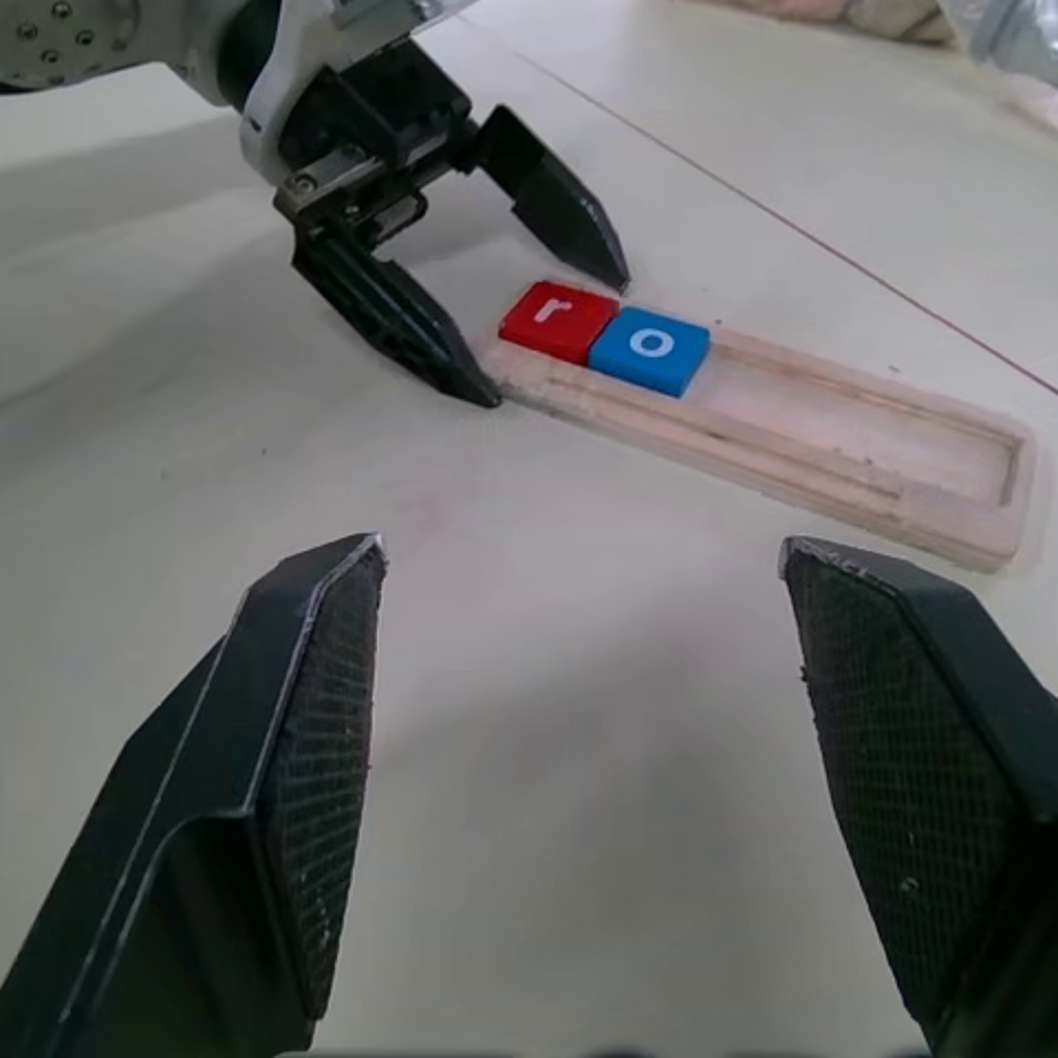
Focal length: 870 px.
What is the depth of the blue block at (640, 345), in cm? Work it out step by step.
True size ≈ 3.4 cm
Edges: (601, 333), (700, 365)
Size in pixels = √((700 − 601)² + (365 − 333)²) = 104 px
Depth = focal length × true size ÷ size in pixels = 870 × 3.4 ÷ 104 = 28.4 cm
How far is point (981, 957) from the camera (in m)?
0.06
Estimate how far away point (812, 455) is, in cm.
25.6
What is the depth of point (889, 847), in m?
0.08
